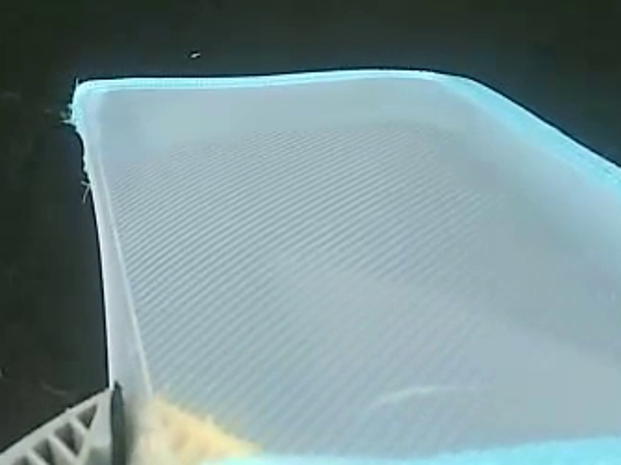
depth to the pouch at (379,275)	238 millimetres.
camera depth of pixel (588,123)	306 millimetres.
range pixel (592,312) to the pouch at (379,275)	58 millimetres.
pixel (482,295) camera distance	238 millimetres.
distance pixel (588,123) to pixel (221,132)	128 millimetres.
sensor-to-pixel (304,317) distance	225 millimetres.
d(pixel (304,317), pixel (482,295))	50 millimetres.
camera-to-pixel (592,312) distance	240 millimetres.
